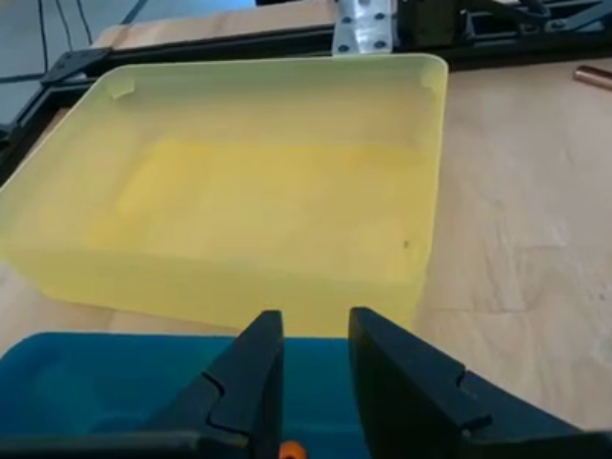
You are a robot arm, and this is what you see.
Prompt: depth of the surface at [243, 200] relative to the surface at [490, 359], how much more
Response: Approximately 11 cm

